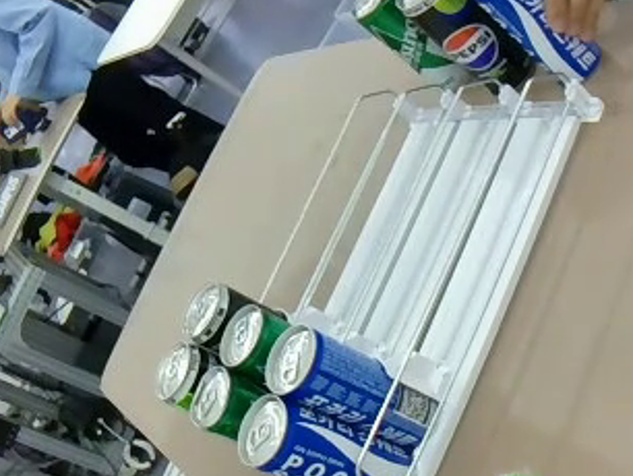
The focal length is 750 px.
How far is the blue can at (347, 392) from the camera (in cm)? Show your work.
True size ≈ 5.0 cm
Endpoints: (335, 419), (365, 355)
Size in pixels = √((365 − 335)² + (419 − 355)²) = 71 px
Distance = focal length × true size ÷ size in pixels = 750 × 5.0 ÷ 71 = 52.8 cm
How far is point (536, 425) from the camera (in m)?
0.517
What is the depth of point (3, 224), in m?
2.440
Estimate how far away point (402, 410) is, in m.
0.551
